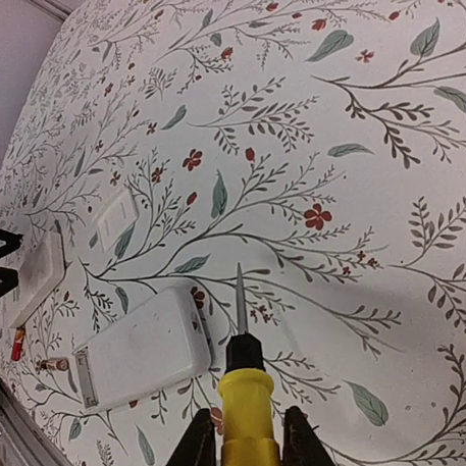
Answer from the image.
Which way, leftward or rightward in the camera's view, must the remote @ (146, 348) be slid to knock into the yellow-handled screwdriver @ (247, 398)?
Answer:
rightward
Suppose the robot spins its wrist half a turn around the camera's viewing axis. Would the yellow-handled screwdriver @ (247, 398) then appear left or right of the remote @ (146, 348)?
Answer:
left
